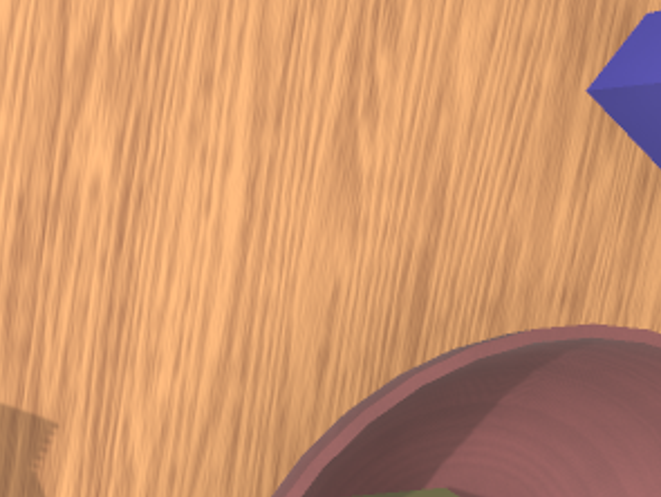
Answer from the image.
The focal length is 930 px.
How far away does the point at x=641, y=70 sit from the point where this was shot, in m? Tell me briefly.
Maybe 0.249 m.
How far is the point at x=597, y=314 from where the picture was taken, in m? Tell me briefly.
Maybe 0.273 m.
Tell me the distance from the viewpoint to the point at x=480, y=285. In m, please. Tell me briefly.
Around 0.258 m.
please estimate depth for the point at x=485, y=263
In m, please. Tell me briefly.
0.258 m.
